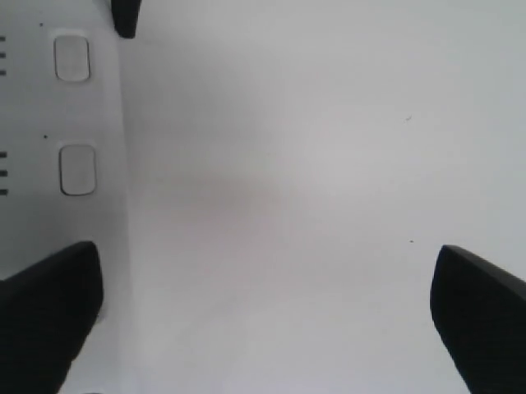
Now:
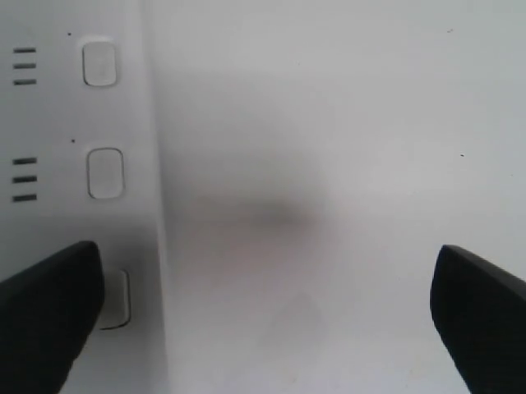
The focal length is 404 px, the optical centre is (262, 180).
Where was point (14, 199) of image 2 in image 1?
out of view
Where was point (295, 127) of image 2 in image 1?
[264, 215]
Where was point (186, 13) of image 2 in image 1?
[161, 97]
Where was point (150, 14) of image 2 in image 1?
[124, 97]
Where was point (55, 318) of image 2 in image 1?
on the gripper
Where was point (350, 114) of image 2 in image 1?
[314, 202]
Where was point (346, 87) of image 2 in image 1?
[311, 175]
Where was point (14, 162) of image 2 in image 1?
out of view
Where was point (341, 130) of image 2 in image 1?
[306, 218]
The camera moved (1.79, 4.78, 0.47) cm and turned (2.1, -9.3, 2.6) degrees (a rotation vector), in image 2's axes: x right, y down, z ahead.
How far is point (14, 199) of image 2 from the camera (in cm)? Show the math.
In image 1: out of view, so can't triangulate
Estimated depth ≈ 13.3 cm
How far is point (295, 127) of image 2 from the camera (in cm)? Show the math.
In image 1: (264, 215)
Lens distortion: small
Without the rotation = (264, 215) rotated by (-2.1, 9.3, -2.6) degrees = (332, 229)
Disparity in y = 229 - 127 = 102 px
Pixels from centre = 229 - 180 = 49 px
Depth = (focal length · move down - pixels from centre · move ahead) / disparity = (404 · 4.78 - 49 · 0.47) / 102 = (1931.12 - 23.03) / 102 = 1908.09 / 102 = 18.7 cm
